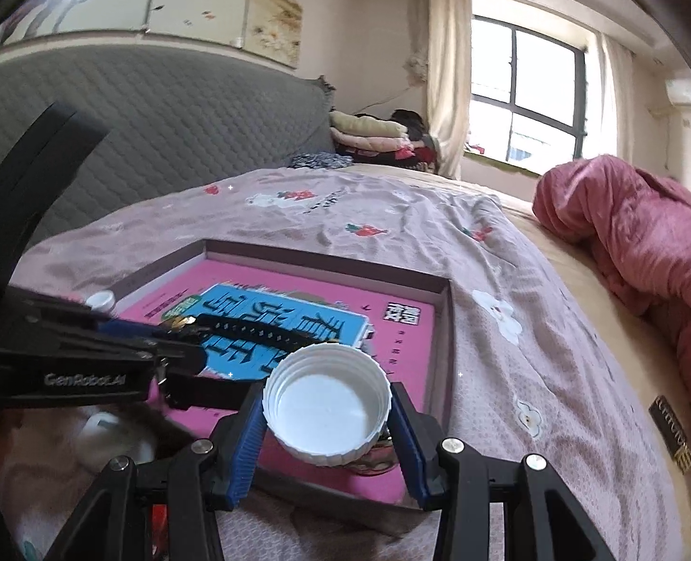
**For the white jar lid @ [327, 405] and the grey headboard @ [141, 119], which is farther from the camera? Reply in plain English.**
The grey headboard is further away.

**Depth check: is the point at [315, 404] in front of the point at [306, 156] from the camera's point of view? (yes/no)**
yes

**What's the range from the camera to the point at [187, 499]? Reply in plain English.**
I'd say 47 millimetres.

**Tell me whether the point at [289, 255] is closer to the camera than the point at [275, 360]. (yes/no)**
no

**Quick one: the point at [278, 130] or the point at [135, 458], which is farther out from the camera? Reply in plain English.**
The point at [278, 130] is the farther one.

